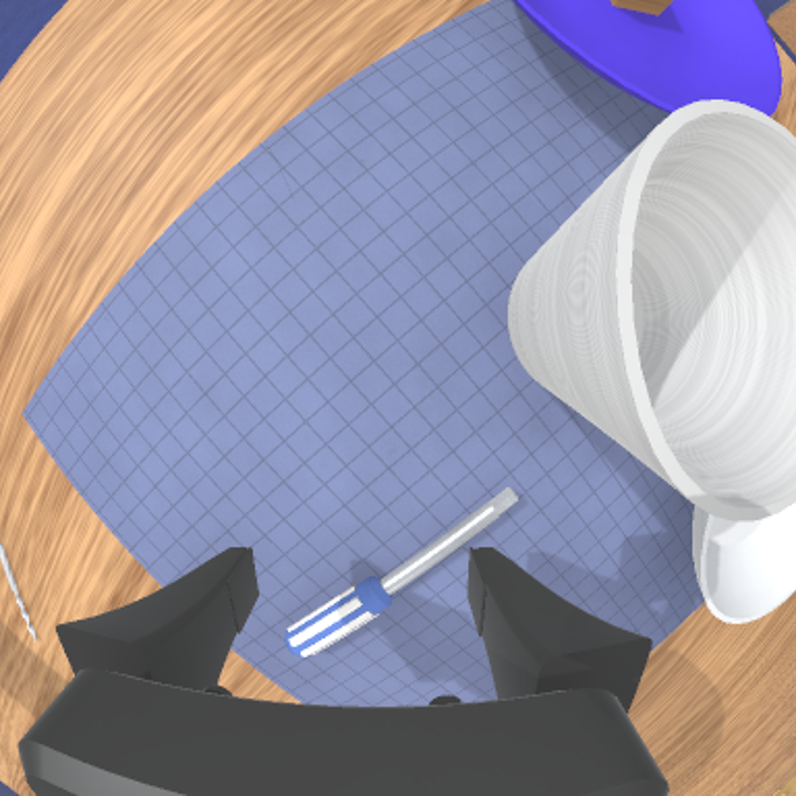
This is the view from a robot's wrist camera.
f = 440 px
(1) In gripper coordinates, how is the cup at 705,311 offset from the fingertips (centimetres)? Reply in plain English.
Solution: Relative to the jaws and in their own frame, the cup at 705,311 is 12.0 cm right, 8.1 cm up and 1.4 cm forward.
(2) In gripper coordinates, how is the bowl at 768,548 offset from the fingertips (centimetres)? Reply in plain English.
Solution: Relative to the jaws and in their own frame, the bowl at 768,548 is 21.8 cm right, 3.8 cm down and 4.4 cm forward.
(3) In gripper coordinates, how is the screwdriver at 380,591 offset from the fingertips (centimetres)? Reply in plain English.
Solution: Relative to the jaws and in their own frame, the screwdriver at 380,591 is 0.5 cm right, 2.8 cm down and 3.5 cm forward.
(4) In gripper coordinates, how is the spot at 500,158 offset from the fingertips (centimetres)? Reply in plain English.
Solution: Relative to the jaws and in their own frame, the spot at 500,158 is 5.3 cm right, 14.2 cm up and 5.0 cm forward.
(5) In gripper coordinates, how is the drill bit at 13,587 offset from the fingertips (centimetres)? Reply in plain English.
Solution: Relative to the jaws and in their own frame, the drill bit at 13,587 is 20.2 cm left, 5.8 cm down and 3.7 cm forward.
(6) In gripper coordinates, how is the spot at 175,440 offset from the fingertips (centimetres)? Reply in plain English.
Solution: Relative to the jaws and in their own frame, the spot at 175,440 is 7.8 cm left, 3.0 cm up and 4.5 cm forward.
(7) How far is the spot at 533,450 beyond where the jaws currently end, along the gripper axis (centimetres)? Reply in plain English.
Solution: The fingertips would draw level with the spot at 533,450 after a forward move of 5.1 cm.
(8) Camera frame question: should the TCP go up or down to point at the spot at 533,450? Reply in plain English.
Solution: To point right at the spot at 533,450, the image-frame shift for the gripper is up.
